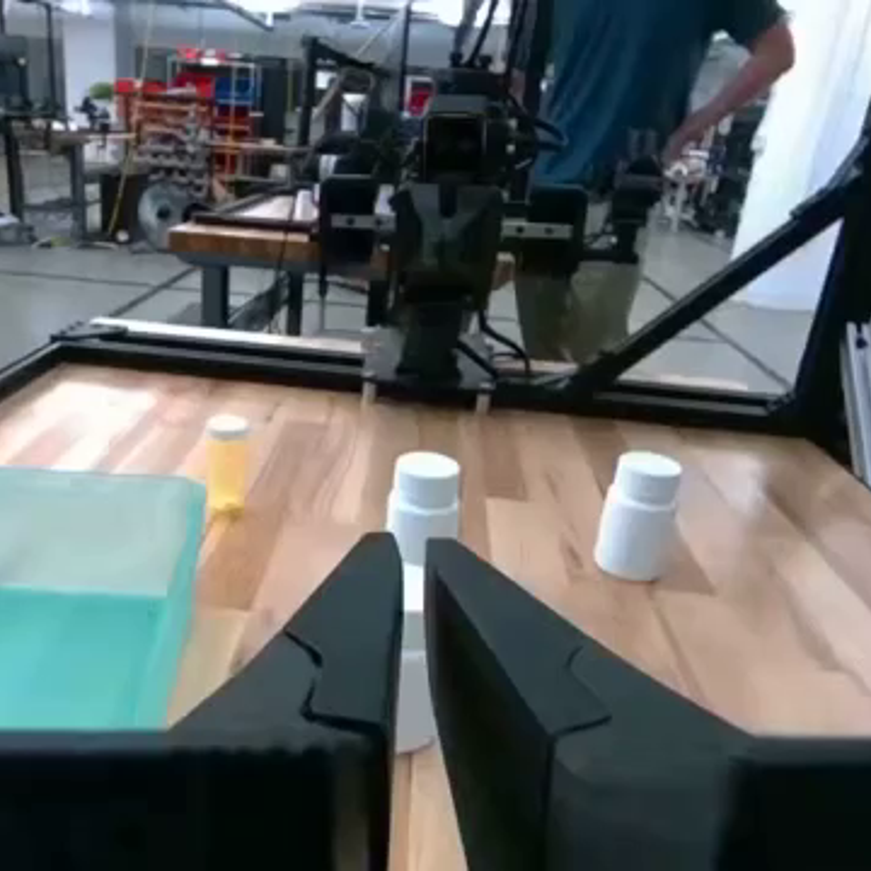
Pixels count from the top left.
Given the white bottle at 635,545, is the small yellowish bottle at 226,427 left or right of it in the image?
left

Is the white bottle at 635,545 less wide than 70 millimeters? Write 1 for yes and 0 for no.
1

